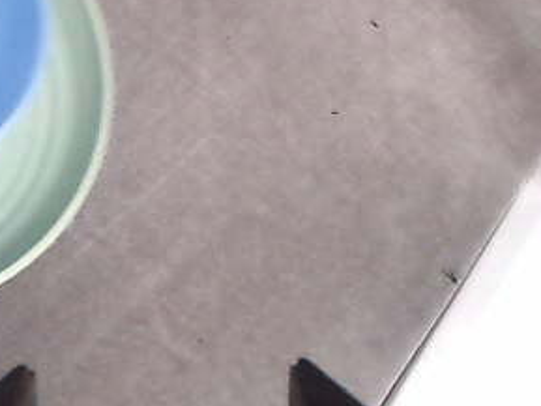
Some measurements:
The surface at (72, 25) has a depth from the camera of 13 inches.
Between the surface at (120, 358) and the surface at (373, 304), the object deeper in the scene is the surface at (373, 304).
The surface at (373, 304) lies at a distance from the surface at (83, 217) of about 6 inches.
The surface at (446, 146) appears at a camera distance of 20 inches.
